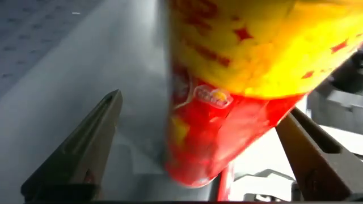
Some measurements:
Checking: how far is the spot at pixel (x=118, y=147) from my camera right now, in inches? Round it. 8
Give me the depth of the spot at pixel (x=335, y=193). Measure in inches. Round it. 3
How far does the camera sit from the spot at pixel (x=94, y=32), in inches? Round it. 13
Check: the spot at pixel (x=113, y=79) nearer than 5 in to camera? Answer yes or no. No
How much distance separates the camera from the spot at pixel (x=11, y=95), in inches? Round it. 9
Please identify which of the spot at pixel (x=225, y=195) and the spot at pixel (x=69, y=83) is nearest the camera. spot at pixel (x=225, y=195)
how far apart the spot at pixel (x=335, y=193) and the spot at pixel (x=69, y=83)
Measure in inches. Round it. 11
